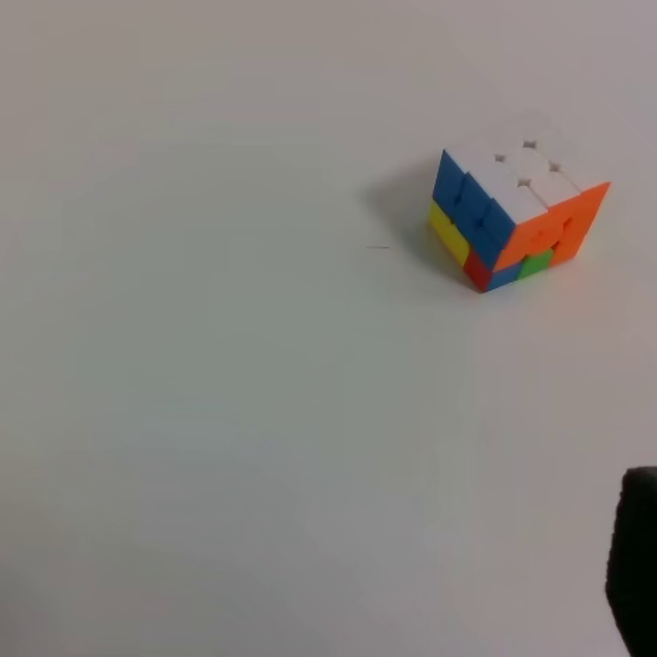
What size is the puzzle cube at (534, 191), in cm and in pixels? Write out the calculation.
Physical size ≈ 7.9 cm
Edges: (438, 235), (590, 166)
Apparent size = √((590 - 438)² + (235 - 166)²) = 167 px
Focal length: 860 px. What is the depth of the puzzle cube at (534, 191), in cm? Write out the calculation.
Distance = focal length · physical size / apparent size = 860 · 7.9 / 167 = 40.7 cm
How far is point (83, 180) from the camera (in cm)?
48.7
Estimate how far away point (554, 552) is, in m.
0.368
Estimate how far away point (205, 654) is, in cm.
34.8
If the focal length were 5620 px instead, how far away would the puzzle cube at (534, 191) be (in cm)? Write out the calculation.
Distance = focal length · physical size / apparent size = 5620 · 7.9 / 167 = 265.9 cm
